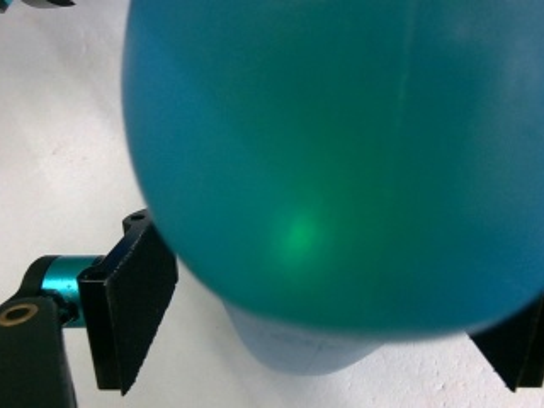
Q: Range to pixel (264, 349)? Use a full sentence.
A: The depth of pixel (264, 349) is 17.4 cm.
Q: What's the depth to pixel (16, 150)? Use a full sentence.
A: From the lens, pixel (16, 150) is about 22.5 cm away.
Q: How far does pixel (62, 198) lie from the point of view of this shot? Use a full sentence.
A: The distance between the camera and pixel (62, 198) comes out to 21.1 cm.
Q: Pixel (24, 72) is how far from the camera? Use a full sentence.
A: Pixel (24, 72) is at a depth of 25.2 cm.
Q: How far are pixel (84, 179) and pixel (16, 150) from each other? Use a full sentence.
A: The segment joining pixel (84, 179) and pixel (16, 150) has a length of 5.3 cm.
Q: i need the depth for pixel (114, 131)
Use a full sentence.
A: Pixel (114, 131) sits 22.9 cm from the camera.
